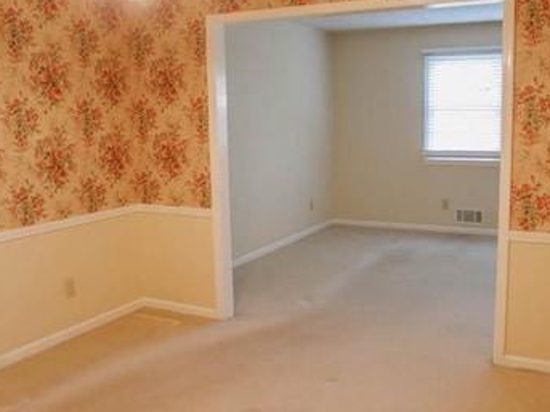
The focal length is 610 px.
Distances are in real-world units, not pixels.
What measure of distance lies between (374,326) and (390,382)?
829 mm

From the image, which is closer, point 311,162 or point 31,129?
point 31,129

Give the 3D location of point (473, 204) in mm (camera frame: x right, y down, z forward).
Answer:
(2295, -19, 6916)

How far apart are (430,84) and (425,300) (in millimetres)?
3330

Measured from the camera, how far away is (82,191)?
4.01 m

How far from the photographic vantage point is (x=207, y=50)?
4.01 metres

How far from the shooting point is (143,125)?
430 cm

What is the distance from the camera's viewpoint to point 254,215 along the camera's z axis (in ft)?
20.0

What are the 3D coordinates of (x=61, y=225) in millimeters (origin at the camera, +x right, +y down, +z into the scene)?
(-1331, 119, 3865)

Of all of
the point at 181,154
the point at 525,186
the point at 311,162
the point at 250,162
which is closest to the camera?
the point at 525,186

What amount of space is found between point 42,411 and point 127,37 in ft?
8.15

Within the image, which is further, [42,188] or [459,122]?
[459,122]

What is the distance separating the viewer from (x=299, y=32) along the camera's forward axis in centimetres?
675

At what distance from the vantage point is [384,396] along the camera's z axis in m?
3.06

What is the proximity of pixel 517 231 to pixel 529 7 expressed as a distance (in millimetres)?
1192

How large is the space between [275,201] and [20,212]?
3211mm

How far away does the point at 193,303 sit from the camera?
4.36m

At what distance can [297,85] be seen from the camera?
6.76 m

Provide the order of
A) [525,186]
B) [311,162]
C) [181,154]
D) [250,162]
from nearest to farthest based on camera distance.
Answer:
[525,186] < [181,154] < [250,162] < [311,162]

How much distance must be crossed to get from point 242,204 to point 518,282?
311 centimetres

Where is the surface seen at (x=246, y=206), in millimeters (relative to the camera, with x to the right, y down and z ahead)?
(-278, -2, 5967)

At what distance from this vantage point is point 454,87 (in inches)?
271
